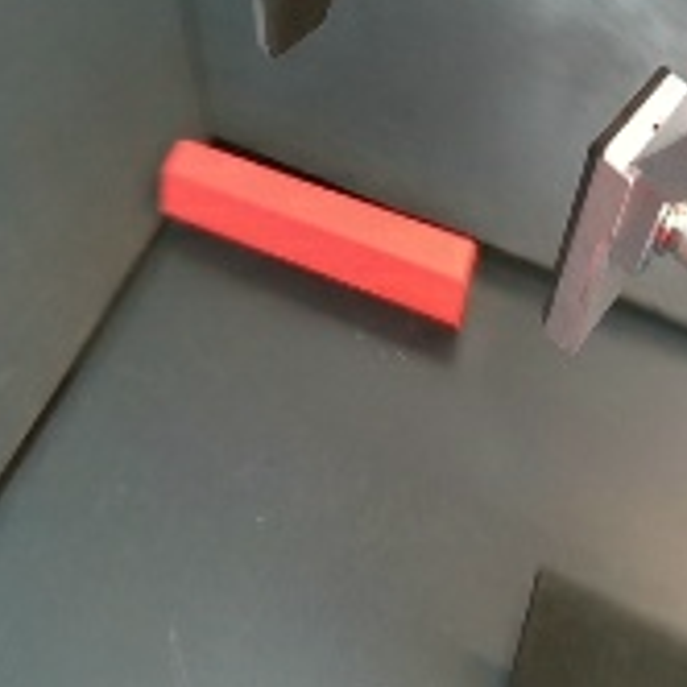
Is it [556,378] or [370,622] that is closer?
[370,622]

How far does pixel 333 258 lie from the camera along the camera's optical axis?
295mm

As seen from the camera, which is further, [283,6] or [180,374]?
[180,374]

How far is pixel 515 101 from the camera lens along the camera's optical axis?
0.975ft

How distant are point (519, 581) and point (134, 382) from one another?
0.574ft

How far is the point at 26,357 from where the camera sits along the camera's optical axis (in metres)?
0.278

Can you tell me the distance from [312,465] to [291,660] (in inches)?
2.28

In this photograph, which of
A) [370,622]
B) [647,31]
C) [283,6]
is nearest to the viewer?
[283,6]

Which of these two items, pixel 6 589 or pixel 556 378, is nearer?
pixel 6 589

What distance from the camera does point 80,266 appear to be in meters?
0.296

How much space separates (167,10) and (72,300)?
126 millimetres

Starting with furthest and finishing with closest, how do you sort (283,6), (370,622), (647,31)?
(647,31) → (370,622) → (283,6)

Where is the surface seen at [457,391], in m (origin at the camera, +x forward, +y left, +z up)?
(0.286, -0.050, -0.016)

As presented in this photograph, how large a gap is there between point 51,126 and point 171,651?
6.97 inches

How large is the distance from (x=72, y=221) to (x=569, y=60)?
0.233 metres

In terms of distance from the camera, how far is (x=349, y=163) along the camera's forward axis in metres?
0.326

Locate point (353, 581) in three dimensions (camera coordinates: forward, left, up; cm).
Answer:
(25.3, -0.4, -6.8)

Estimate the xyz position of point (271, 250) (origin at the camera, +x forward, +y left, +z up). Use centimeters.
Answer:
(30.6, 3.4, 3.3)

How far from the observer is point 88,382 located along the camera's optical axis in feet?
0.967

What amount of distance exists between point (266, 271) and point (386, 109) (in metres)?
0.084

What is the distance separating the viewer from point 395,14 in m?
0.311

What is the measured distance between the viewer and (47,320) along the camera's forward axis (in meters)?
0.285

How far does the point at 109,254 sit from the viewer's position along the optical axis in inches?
12.01
